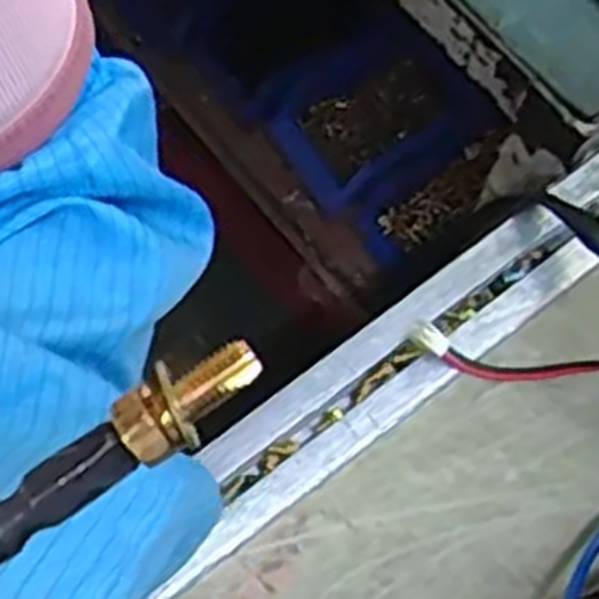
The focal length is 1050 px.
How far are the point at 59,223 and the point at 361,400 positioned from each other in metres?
0.204

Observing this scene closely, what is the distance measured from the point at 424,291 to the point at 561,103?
0.352 ft

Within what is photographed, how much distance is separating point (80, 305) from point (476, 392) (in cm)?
21.8

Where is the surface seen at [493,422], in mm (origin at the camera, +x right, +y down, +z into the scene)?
(81, 52, 452)

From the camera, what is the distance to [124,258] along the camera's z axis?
0.971 ft

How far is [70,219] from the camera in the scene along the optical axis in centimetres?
29.5

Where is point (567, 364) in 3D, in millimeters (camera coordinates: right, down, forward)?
(113, 27, 456)

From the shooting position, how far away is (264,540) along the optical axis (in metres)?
0.430

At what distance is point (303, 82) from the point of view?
0.906 m

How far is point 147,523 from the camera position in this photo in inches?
10.06

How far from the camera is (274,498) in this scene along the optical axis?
436mm

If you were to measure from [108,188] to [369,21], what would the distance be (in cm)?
59.3

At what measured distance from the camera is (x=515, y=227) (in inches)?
19.49

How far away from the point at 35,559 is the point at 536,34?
372mm

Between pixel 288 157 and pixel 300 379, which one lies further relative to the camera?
pixel 288 157

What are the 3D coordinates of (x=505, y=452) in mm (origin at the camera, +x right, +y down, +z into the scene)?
(85, 63, 446)

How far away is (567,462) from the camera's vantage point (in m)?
0.448

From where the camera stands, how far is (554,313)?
18.82 inches

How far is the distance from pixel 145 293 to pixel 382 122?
658 mm

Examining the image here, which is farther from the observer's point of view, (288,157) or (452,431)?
(288,157)
